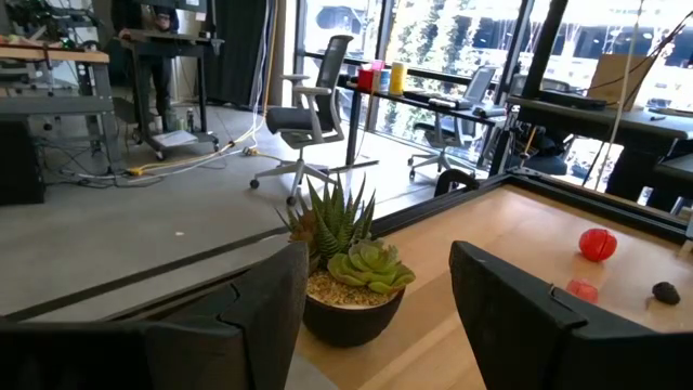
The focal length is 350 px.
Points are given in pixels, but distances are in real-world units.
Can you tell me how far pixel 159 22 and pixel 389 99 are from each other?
7.192 ft

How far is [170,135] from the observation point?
10.497 feet

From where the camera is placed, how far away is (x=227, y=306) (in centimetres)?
6.5

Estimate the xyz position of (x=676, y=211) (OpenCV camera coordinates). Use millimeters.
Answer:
(742, 31, 788)

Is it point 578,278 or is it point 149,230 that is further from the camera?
point 149,230

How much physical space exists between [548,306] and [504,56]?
3675 mm

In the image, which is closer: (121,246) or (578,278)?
(578,278)

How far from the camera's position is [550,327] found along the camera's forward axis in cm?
6.1

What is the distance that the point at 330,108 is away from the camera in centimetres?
221.3

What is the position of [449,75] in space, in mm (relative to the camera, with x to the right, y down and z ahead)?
(1010, -1238, 3523)

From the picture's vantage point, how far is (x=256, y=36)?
4.236 metres

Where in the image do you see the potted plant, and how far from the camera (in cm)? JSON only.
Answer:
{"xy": [347, 270], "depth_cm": 30.3}

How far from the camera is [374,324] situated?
295 mm

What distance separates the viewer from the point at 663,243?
0.588 metres

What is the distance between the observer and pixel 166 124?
3.392m

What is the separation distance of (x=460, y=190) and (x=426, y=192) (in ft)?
7.586

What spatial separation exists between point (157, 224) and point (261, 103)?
2.850m

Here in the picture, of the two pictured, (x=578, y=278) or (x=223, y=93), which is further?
(x=223, y=93)
